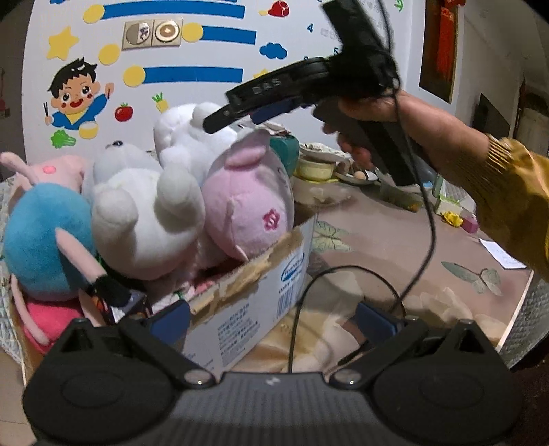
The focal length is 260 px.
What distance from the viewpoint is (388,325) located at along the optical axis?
99mm

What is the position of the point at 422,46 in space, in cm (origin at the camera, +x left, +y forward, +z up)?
(-71.6, 79.1, 92.9)

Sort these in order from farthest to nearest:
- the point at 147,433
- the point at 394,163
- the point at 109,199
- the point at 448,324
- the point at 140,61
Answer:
the point at 140,61, the point at 448,324, the point at 394,163, the point at 109,199, the point at 147,433

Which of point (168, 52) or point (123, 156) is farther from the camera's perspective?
point (168, 52)

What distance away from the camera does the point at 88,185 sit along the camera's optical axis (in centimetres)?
18.1

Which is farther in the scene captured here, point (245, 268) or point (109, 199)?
point (245, 268)

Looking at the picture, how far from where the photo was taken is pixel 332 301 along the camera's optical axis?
347 mm

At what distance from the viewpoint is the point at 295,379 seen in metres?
0.058

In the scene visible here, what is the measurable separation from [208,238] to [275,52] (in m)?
0.729

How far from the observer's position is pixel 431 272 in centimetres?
42.7

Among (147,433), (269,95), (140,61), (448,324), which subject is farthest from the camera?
(140,61)

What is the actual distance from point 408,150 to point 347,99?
6.8 centimetres

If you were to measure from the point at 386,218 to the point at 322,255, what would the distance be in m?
0.278

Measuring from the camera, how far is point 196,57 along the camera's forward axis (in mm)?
567

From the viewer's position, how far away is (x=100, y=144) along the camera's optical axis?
0.573 m

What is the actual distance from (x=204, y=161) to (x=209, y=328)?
0.183 m

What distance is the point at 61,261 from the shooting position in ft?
0.428

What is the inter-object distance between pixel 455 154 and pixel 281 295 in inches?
8.93

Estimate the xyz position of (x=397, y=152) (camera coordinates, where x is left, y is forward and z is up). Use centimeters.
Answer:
(-11.1, 19.9, 7.9)

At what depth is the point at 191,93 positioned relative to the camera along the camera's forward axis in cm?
62.4

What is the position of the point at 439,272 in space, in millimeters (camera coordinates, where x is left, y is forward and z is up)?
(-332, 428, -62)

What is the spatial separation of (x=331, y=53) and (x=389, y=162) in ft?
2.596

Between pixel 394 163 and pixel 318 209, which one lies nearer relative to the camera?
pixel 394 163
